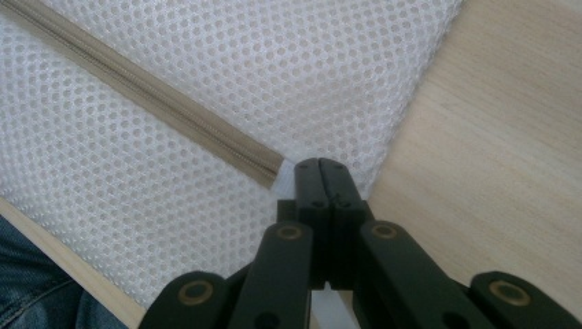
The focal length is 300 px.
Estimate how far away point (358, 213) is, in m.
0.07
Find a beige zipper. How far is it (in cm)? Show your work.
Position in the image: (168, 104)
Endpoints: (132, 100), (149, 73)
Size in pixels = sqrt((149 - 132)^2 + (100 - 73)^2) = 32 px
True size ≈ 1.3 cm
Depth = focal length * true size / size in pixels = 300 * 1.3 / 32 = 12.2 cm
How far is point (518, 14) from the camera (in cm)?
10.4
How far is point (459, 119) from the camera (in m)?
0.11
